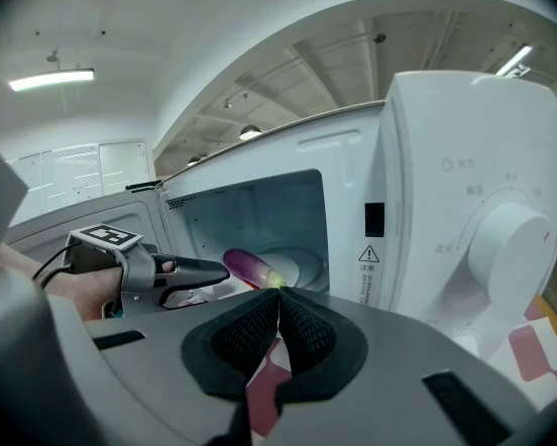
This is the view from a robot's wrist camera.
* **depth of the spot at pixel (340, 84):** 2.946 meters
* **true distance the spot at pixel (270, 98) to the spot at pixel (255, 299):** 4.761 meters
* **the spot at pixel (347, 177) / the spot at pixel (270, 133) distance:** 0.064 meters
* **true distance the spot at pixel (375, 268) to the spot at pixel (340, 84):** 4.927 meters
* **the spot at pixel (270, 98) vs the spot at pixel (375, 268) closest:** the spot at pixel (375, 268)
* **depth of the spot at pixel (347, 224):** 0.096 meters
